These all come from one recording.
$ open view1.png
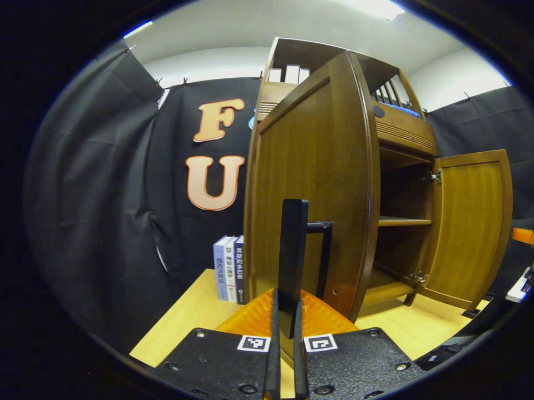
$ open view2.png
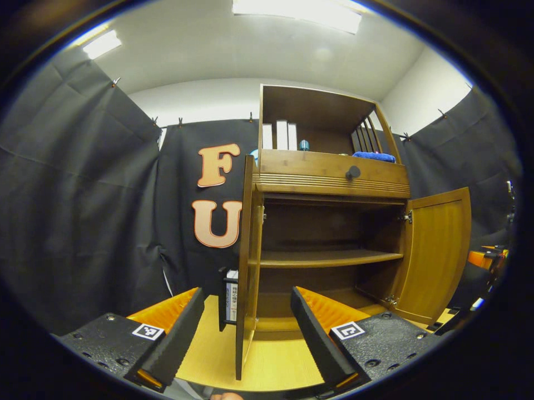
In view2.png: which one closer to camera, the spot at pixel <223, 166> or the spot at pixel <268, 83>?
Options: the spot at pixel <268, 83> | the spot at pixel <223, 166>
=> the spot at pixel <223, 166>
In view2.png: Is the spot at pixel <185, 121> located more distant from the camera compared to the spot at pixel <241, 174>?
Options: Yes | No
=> Yes
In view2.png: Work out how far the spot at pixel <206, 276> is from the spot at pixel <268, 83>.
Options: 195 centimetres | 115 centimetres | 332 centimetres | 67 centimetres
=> 67 centimetres
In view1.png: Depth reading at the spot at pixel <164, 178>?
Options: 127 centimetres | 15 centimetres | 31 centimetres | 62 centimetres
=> 31 centimetres
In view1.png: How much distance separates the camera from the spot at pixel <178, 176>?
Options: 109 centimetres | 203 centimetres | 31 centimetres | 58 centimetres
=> 31 centimetres
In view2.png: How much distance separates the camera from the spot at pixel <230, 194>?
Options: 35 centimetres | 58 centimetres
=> 35 centimetres
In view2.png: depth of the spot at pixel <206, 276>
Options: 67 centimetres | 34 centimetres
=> 34 centimetres
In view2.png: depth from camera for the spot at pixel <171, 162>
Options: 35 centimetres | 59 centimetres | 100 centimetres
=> 35 centimetres
